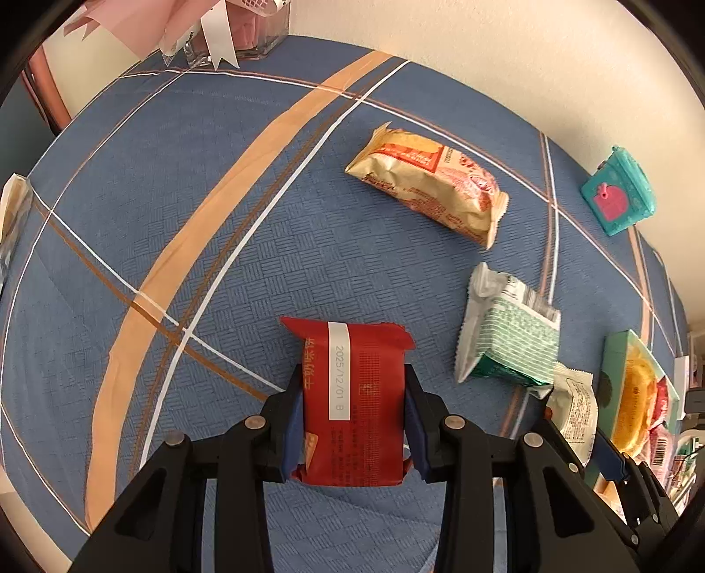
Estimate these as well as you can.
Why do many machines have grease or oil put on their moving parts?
It reduces friction and wear between the parts.
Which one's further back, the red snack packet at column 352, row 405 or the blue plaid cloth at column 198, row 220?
blue plaid cloth
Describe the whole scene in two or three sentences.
A wide-angle view looks down on a table covered with a blue cloth crossed by orange, brown and white stripes. Several wrapped packets lie on it, and a dark two-jaw gripper reaches in from the bottom edge. A filled box stands at the right, and something pink with a white ribbon is at the top left.
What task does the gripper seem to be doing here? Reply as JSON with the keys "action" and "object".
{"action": "picking up or putting down", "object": "red packet"}
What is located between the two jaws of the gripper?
A red packet with a white printed strip is between the jaws.
